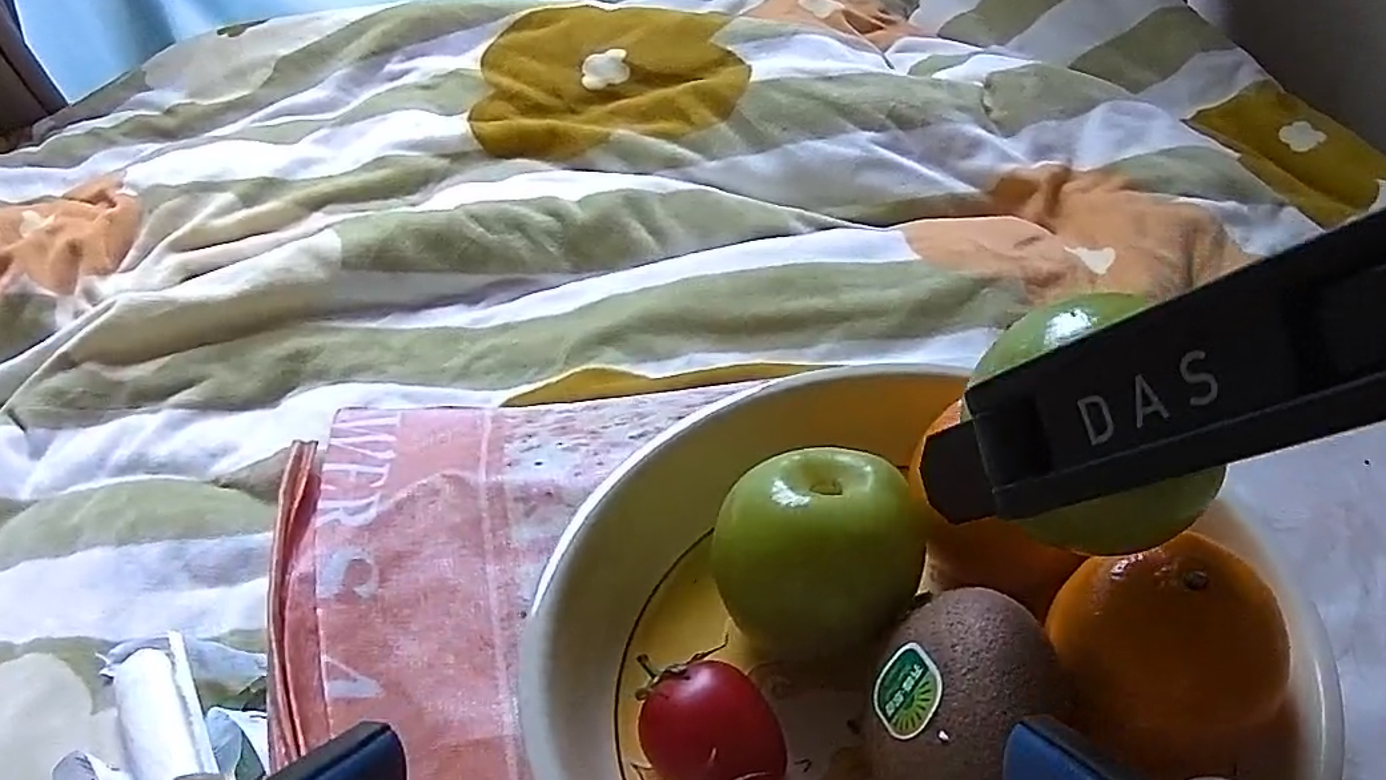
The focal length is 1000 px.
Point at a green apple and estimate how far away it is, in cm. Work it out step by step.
Pixel: (819, 535)
Edges: (788, 453), (853, 647)
Size in the image = sqrt((853 - 788)^2 + (647 - 453)^2) = 205 px
True size ≈ 4.8 cm
Depth = focal length * true size / size in the image = 1000 * 4.8 / 205 = 23.4 cm
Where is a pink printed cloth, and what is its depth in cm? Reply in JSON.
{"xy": [404, 578], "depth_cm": 28.4}
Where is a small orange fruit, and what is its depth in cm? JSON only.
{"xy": [1173, 643], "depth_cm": 19.8}
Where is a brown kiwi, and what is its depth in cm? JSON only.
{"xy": [967, 667], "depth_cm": 20.2}
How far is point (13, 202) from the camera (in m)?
0.801
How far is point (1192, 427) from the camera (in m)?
0.100
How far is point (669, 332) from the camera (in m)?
0.654
